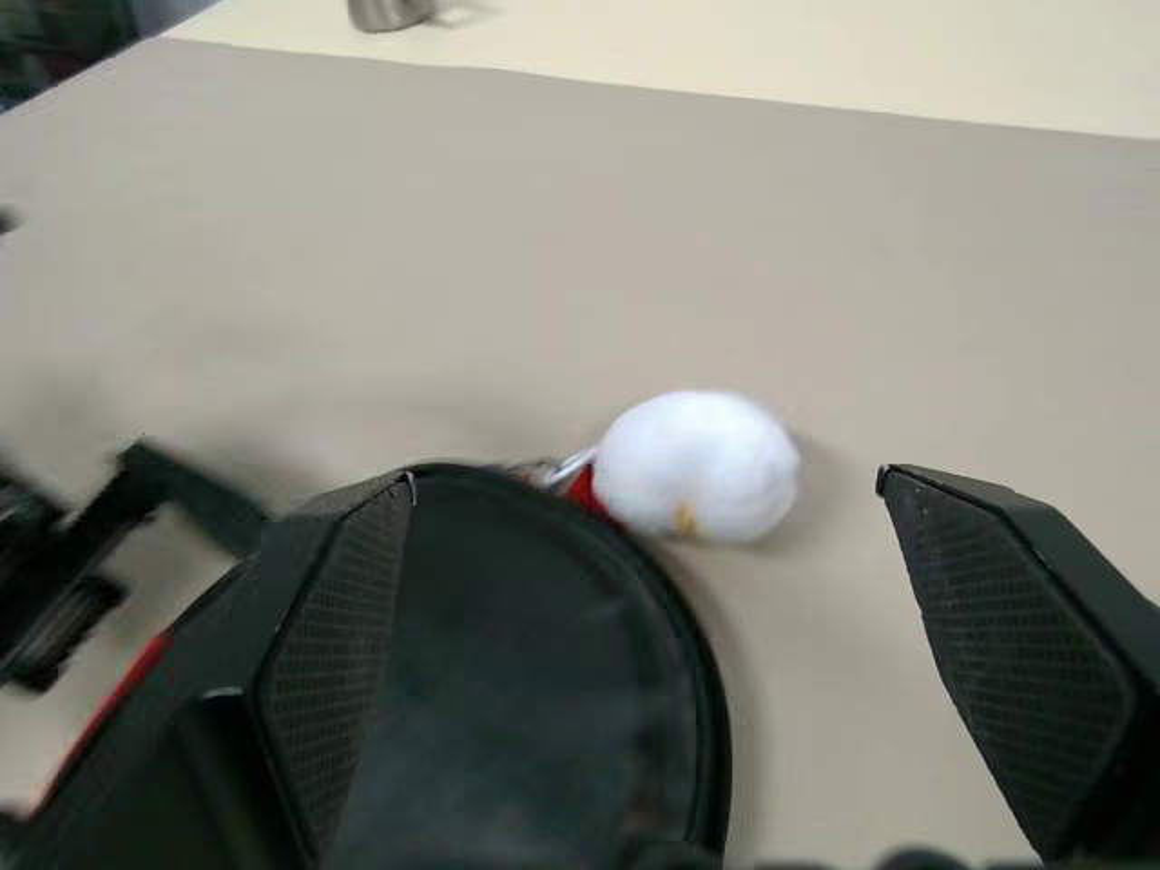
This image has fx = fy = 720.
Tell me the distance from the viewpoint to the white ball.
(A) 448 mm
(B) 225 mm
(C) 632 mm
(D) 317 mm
B
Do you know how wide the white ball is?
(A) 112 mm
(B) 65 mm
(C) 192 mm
B
